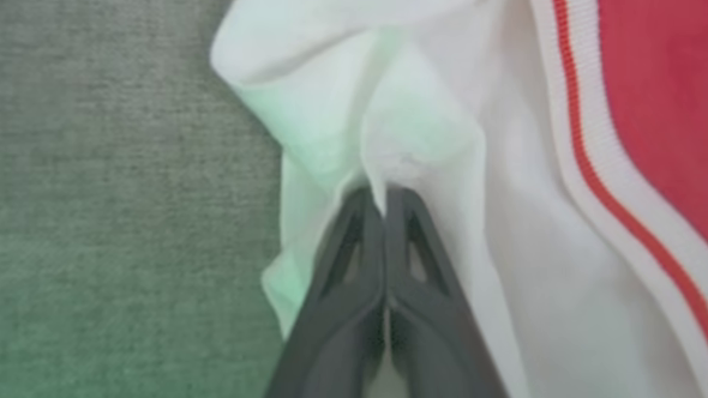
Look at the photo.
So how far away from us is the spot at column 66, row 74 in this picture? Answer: 99 millimetres
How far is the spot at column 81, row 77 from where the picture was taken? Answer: 99 millimetres
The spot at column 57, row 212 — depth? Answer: 98 millimetres
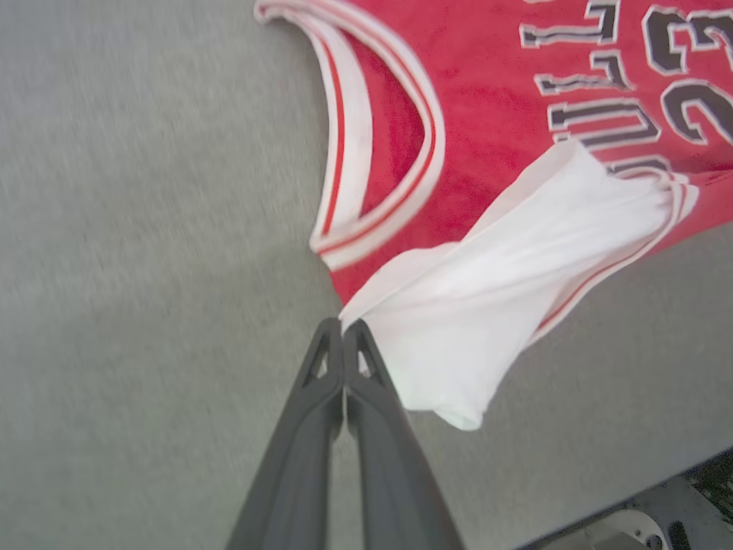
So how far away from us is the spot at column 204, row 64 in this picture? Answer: 224 millimetres
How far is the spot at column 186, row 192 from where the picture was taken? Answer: 207 millimetres
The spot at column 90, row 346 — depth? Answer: 196 millimetres
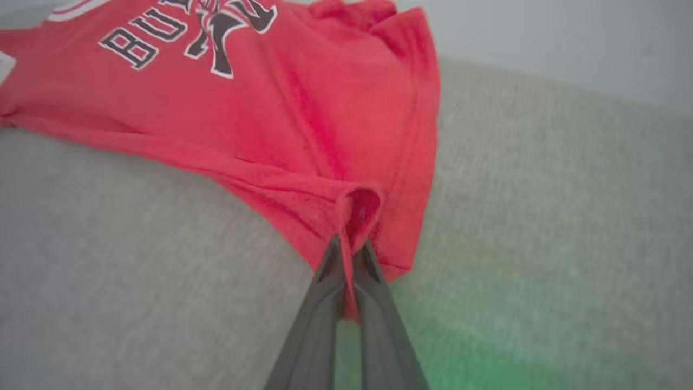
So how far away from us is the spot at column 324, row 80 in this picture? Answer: 169 millimetres
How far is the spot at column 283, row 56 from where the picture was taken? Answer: 180 millimetres
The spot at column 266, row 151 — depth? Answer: 145 millimetres
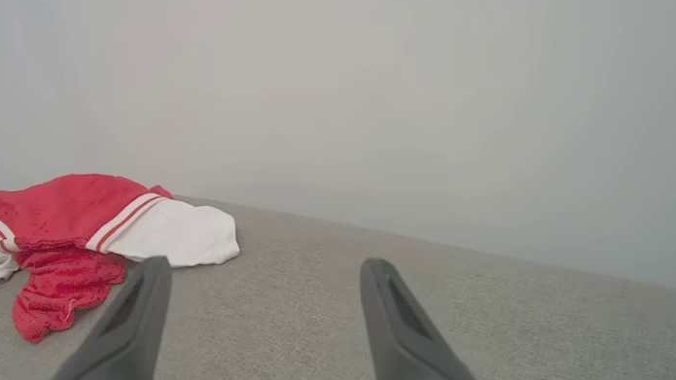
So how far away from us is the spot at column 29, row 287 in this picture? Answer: 364 millimetres
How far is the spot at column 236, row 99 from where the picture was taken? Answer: 651 millimetres
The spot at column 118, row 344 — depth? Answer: 76 millimetres
